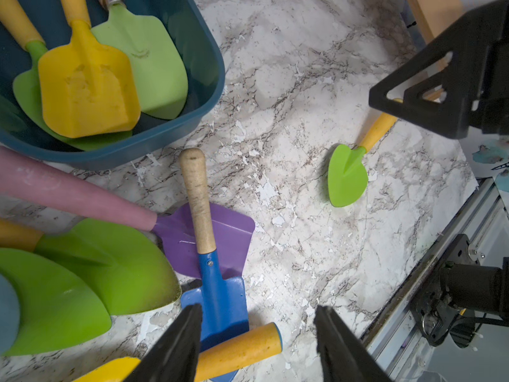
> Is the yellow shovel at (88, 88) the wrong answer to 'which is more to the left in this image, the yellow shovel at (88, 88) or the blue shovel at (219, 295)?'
no
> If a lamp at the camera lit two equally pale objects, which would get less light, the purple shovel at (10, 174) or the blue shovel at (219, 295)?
the blue shovel
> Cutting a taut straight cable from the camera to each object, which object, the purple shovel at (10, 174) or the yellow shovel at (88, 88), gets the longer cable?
the yellow shovel
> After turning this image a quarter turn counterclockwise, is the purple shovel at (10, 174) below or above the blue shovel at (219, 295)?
below
